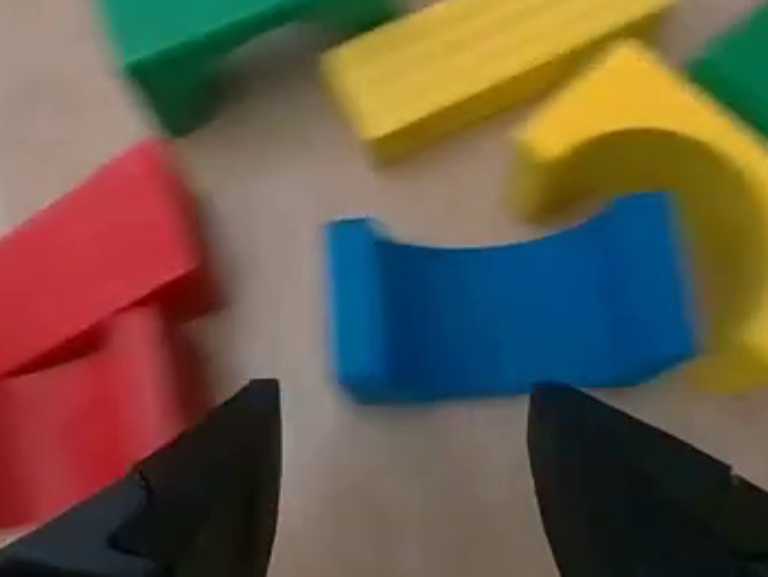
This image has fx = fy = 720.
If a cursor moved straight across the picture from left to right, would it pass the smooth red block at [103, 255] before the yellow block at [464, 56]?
yes
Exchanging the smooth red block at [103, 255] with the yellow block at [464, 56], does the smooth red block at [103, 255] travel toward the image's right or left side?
right
